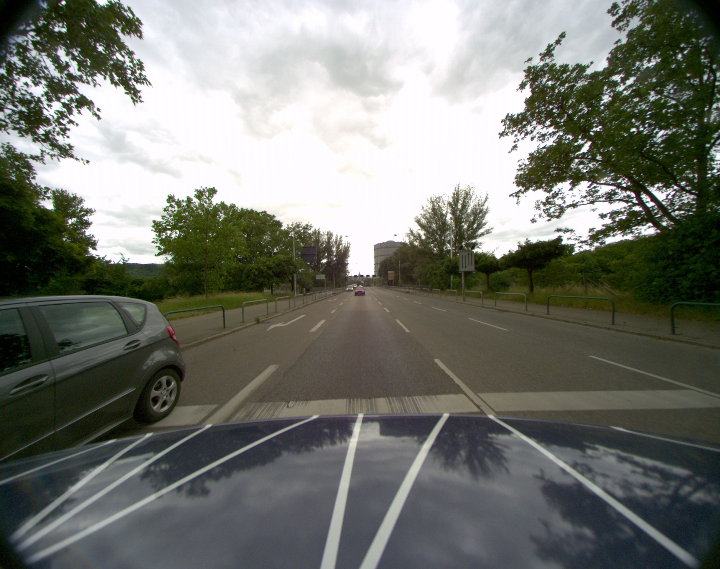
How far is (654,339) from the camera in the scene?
7.22 meters

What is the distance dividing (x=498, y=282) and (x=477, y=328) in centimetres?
1533

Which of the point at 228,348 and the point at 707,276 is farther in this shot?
the point at 707,276

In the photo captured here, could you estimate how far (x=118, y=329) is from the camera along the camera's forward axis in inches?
111

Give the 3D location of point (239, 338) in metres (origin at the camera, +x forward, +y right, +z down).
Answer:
(8.94, -4.30, 1.81)

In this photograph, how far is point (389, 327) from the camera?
10464 millimetres

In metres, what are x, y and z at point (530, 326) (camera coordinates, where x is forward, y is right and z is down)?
(10.29, 6.87, 1.58)

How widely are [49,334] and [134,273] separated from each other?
61126 mm

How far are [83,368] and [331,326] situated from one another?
8.41 m

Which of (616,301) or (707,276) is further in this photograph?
(616,301)

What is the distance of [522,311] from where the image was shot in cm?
1442

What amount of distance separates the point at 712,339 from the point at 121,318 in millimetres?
12978

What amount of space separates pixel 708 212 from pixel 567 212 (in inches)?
302

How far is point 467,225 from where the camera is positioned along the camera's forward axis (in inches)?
1680

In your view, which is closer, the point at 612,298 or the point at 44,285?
the point at 44,285

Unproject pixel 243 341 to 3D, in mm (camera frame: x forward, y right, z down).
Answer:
(8332, -3888, 1783)

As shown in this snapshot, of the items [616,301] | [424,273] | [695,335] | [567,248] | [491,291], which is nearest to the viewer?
[695,335]

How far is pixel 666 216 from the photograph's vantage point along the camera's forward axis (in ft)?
34.6

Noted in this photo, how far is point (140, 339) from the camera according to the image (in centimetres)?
302

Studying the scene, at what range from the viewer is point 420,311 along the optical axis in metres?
16.5

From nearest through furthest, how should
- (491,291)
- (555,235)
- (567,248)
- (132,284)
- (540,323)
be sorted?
1. (540,323)
2. (555,235)
3. (567,248)
4. (491,291)
5. (132,284)

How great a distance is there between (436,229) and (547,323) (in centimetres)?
3924

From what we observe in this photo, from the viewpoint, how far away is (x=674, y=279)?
9.49 m
